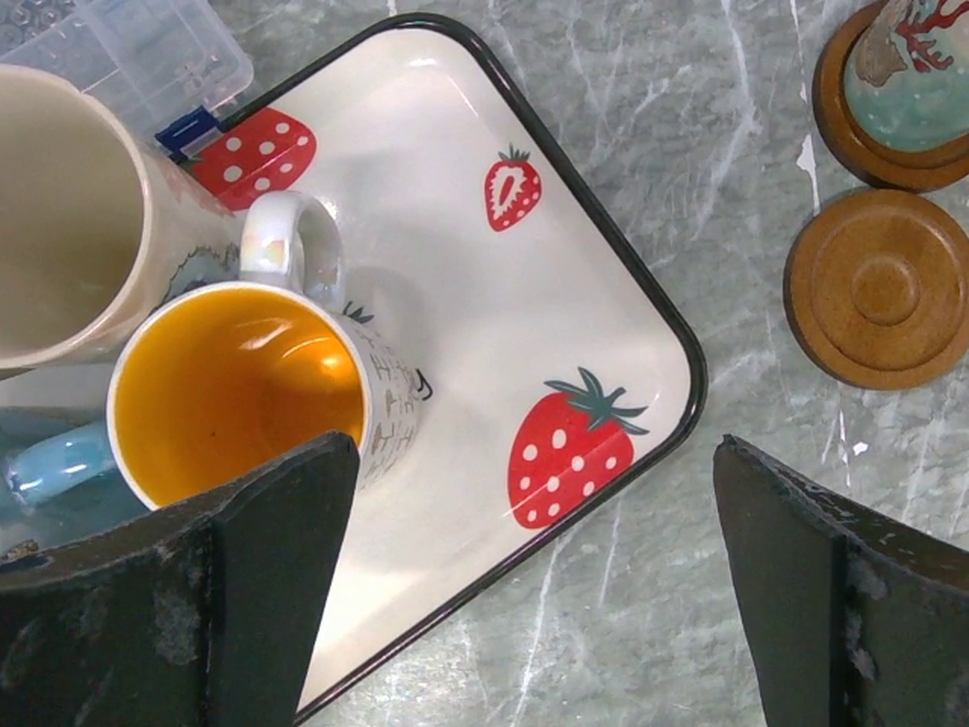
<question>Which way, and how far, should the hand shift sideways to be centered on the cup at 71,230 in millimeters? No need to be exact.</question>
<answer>191 mm to the left</answer>
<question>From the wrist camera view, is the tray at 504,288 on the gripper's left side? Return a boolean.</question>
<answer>true</answer>
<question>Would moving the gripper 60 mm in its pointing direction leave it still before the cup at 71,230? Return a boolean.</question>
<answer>true</answer>
